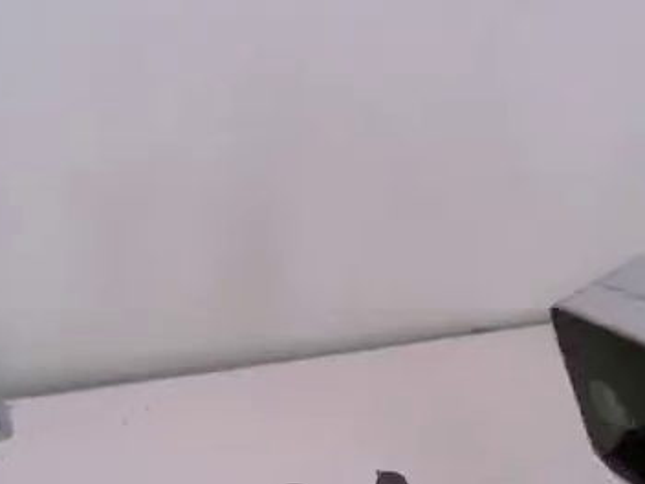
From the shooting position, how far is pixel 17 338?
49.5cm

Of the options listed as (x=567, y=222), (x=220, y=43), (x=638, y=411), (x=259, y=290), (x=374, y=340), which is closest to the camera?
(x=638, y=411)

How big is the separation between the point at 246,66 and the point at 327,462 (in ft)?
1.046

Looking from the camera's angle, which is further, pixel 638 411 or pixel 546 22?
pixel 546 22

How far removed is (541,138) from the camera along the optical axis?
662 millimetres

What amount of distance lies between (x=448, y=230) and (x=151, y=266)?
0.288 m

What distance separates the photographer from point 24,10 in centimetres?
36.6

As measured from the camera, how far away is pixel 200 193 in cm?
50.1

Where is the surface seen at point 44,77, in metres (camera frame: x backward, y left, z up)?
(-0.393, 0.151, 0.089)

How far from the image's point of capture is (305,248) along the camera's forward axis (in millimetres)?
590

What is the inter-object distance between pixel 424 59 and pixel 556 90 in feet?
0.542

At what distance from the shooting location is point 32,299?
1.584ft

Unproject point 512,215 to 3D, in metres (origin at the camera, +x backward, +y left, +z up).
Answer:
(-0.714, -0.190, 0.027)

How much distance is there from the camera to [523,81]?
60.5cm

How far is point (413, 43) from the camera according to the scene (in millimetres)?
518

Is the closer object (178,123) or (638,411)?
(638,411)

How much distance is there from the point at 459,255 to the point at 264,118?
295mm

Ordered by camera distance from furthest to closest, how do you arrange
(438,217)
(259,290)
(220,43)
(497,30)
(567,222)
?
1. (567,222)
2. (438,217)
3. (259,290)
4. (497,30)
5. (220,43)

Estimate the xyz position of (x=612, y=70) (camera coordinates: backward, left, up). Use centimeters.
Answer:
(-66.0, -27.0, 15.9)

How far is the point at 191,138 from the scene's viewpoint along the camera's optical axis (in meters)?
0.469

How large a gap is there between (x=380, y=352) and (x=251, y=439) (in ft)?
0.660

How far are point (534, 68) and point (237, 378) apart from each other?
0.365 metres

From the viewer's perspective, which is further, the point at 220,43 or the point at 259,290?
the point at 259,290
